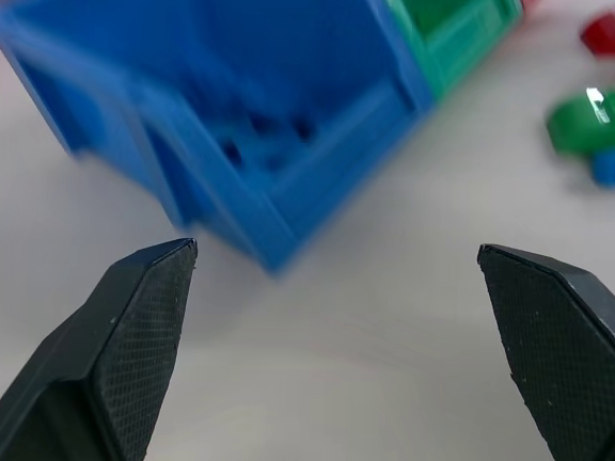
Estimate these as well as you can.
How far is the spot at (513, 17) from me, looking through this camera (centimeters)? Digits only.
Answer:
25.7
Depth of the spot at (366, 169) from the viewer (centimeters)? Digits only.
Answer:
17.8
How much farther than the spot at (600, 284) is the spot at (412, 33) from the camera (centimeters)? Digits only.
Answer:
12.2
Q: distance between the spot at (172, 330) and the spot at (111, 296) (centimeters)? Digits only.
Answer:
1.9
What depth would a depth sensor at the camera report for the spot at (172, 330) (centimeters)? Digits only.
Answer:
8.4
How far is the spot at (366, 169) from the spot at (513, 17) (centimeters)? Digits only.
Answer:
16.6
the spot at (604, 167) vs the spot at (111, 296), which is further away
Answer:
spot at (604, 167)
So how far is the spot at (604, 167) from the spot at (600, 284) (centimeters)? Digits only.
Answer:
17.2
